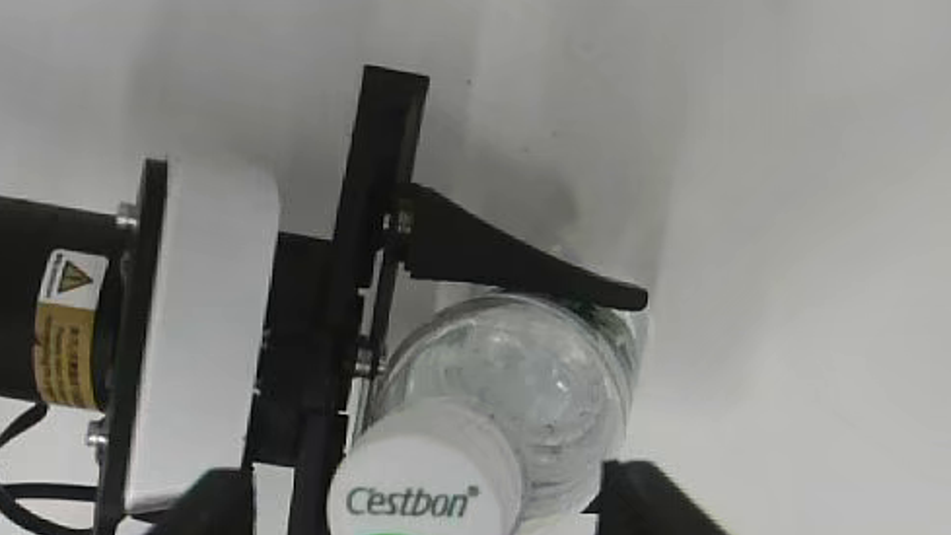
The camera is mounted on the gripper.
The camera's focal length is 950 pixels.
<question>For the next grasp on the bottle @ (520,380), shift left or shift right?</question>
<answer>Right.</answer>
<question>I'd like the distance from the camera to the bottle @ (520,380). (Unit: metres)</question>
<answer>~0.23 m.</answer>
<question>remaining fingertip advance to the cap @ (417,526)? (Unit: metres)</question>
<answer>~0.04 m.</answer>
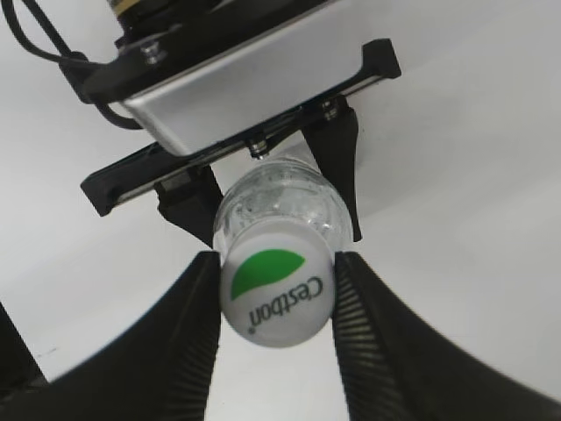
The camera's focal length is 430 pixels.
<question>I'd like the distance from the camera to the white cap @ (276,297). (Unit: metres)</question>
<answer>~0.11 m.</answer>
